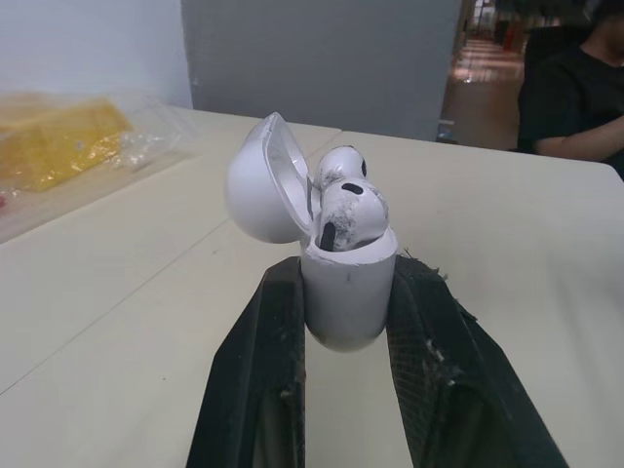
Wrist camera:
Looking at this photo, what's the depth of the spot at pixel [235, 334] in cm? 6.8
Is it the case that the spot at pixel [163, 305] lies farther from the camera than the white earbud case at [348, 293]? Yep.
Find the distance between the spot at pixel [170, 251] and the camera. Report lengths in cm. 32.0
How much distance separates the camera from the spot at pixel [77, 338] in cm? 23.4
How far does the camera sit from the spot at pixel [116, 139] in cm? 49.5
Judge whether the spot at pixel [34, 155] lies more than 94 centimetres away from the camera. Nope.
